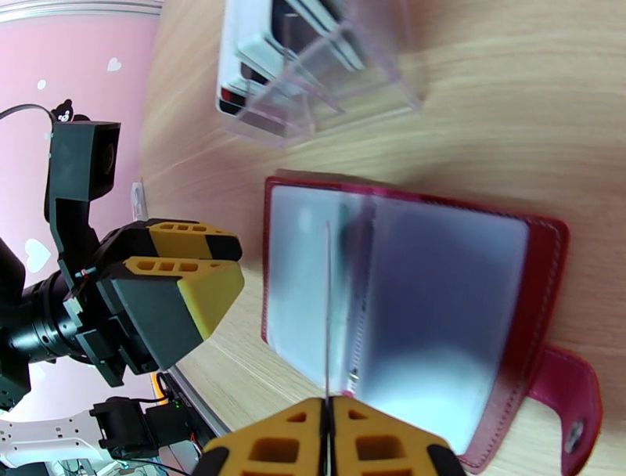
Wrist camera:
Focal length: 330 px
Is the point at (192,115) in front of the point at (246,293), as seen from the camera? no
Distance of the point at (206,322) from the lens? 15.4 centimetres
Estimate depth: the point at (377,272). 13.1 centimetres
